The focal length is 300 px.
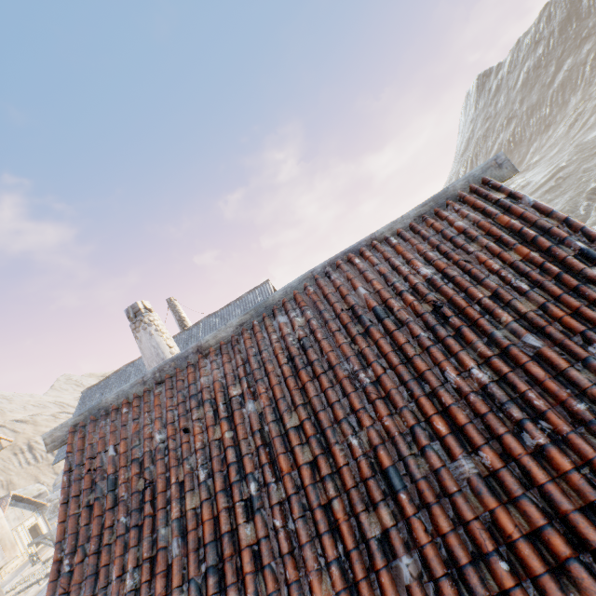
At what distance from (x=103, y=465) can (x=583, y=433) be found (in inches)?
218

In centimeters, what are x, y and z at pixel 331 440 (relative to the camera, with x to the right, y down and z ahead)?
(35, 150, 315)

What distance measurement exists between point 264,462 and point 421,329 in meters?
2.34

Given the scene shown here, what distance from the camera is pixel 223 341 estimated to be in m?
4.67

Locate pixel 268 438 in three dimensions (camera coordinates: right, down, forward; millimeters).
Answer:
(-343, 1641, 3488)

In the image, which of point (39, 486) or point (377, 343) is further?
point (39, 486)

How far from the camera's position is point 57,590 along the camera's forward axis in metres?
3.50

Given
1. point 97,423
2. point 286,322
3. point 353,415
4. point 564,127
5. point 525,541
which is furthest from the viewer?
point 564,127

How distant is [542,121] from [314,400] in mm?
95352

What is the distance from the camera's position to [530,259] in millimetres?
3430

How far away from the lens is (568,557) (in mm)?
2035

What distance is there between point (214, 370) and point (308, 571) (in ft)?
8.46

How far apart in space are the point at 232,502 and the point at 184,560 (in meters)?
0.70

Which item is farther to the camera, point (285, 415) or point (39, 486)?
point (39, 486)

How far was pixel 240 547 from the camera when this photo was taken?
9.55 ft

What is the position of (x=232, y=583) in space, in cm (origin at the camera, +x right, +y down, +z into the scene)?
(-61, 264, 276)

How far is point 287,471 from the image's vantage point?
124 inches

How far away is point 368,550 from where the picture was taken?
252cm

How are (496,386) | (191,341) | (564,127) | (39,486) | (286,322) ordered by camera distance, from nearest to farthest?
(496,386)
(286,322)
(191,341)
(39,486)
(564,127)

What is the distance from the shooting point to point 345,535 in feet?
8.59

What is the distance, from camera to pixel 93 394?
1784cm

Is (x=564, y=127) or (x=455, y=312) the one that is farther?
(x=564, y=127)

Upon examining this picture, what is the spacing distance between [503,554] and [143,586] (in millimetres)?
3394
